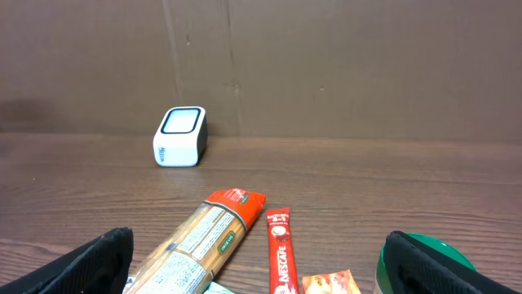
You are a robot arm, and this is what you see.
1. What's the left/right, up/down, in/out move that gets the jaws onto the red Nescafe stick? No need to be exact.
right: 0.02 m / down: 0.17 m / forward: 0.16 m
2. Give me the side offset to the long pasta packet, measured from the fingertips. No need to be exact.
left: 0.06 m
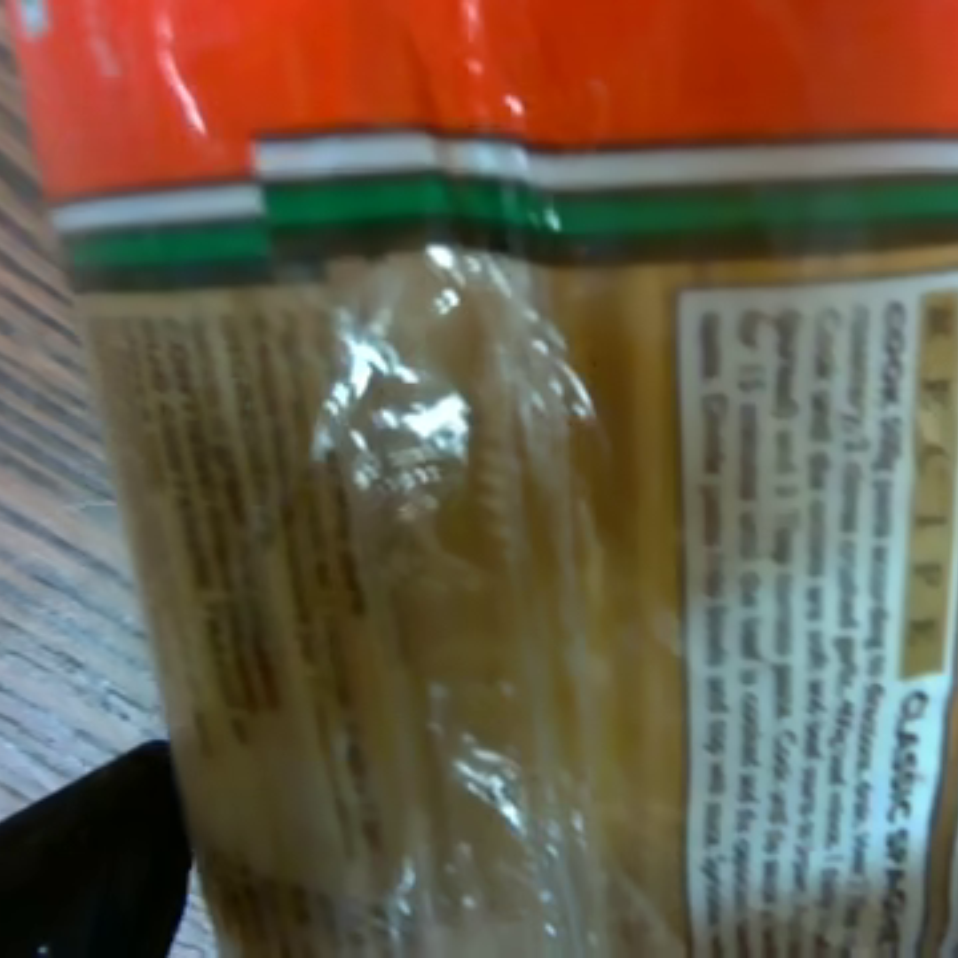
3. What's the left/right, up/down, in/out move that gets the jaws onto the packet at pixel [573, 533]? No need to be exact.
left: 0.00 m / up: 0.04 m / back: 0.02 m
